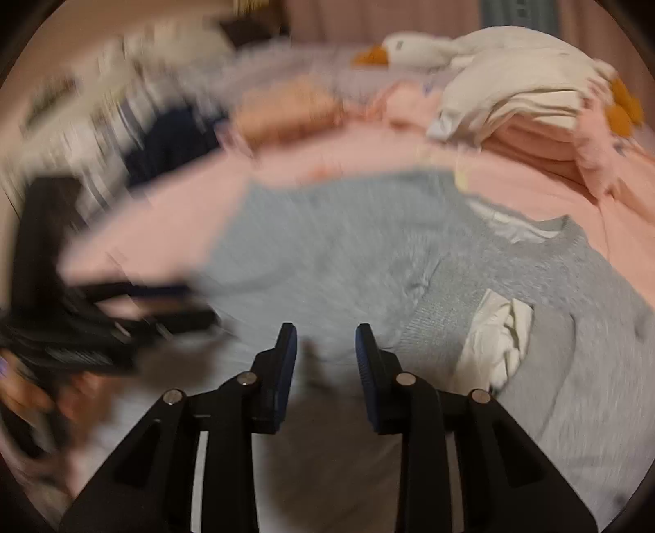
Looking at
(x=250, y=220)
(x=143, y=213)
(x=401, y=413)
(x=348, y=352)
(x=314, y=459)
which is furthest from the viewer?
(x=143, y=213)

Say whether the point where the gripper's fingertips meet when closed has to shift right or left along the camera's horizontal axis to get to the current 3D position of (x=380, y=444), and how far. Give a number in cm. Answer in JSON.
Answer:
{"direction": "right", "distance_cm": 2.6}

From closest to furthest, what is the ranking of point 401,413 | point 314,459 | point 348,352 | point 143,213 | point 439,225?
point 401,413 < point 314,459 < point 348,352 < point 439,225 < point 143,213

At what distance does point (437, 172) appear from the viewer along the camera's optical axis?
21.3 cm

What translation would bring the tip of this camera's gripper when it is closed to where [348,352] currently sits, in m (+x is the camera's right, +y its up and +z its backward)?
(0.011, -0.014, -0.015)

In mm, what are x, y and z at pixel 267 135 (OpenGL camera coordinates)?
(-91, 198, -332)

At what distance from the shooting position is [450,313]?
0.474 feet

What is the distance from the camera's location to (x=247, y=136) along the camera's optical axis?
0.330 m

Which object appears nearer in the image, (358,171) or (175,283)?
(175,283)

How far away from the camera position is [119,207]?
443mm

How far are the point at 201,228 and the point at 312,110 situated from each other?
0.767 ft

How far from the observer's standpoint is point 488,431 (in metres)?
0.050

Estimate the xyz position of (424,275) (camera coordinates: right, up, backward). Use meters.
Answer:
(0.068, -0.005, -0.168)

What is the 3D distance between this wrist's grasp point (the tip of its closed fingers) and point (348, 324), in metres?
0.031

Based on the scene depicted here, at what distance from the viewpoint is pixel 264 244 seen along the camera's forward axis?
219mm

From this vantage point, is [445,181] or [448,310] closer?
[448,310]

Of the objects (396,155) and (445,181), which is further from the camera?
(396,155)

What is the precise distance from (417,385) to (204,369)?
0.139 m

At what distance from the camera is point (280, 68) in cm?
60.1

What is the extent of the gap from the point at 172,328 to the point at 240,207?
0.628ft

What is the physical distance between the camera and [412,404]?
66 millimetres

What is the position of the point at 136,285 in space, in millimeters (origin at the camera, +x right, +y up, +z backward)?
(-155, -14, -158)

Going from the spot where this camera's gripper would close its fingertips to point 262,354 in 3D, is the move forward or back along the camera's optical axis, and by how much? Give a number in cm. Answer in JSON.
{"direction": "back", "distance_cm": 3.4}

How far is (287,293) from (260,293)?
2.1 centimetres

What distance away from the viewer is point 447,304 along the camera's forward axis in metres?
0.150

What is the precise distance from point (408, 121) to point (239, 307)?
0.355 meters

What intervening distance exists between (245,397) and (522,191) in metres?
0.297
